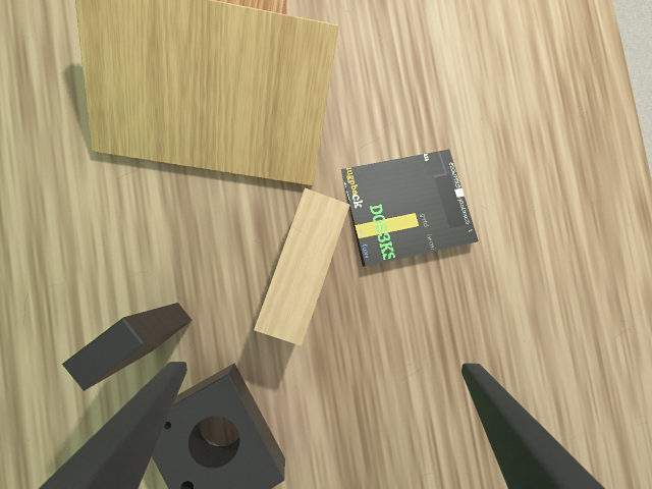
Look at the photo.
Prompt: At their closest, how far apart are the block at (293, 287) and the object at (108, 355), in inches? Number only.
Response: 1.7

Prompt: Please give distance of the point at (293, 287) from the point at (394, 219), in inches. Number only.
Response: 3.6

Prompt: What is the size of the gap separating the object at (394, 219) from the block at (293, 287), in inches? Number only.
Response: 0.3

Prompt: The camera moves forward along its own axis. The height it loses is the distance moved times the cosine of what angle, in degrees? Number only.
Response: 7

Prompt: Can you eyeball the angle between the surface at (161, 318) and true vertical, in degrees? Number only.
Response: 0

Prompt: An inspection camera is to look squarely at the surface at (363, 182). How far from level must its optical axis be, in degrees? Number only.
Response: 82

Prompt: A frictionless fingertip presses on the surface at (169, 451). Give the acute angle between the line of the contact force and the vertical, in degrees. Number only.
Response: 0

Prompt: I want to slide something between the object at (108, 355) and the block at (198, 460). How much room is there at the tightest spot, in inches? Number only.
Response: 1.3

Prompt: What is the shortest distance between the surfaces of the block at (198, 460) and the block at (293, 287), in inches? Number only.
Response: 1.2

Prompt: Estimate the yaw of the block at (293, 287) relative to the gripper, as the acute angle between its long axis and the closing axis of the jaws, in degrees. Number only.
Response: 71

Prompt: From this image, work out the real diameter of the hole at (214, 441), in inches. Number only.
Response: 1.1

